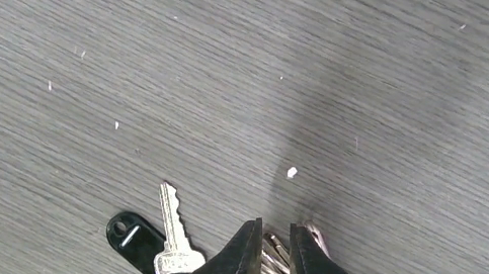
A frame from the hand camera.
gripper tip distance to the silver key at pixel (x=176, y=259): 6.2 cm
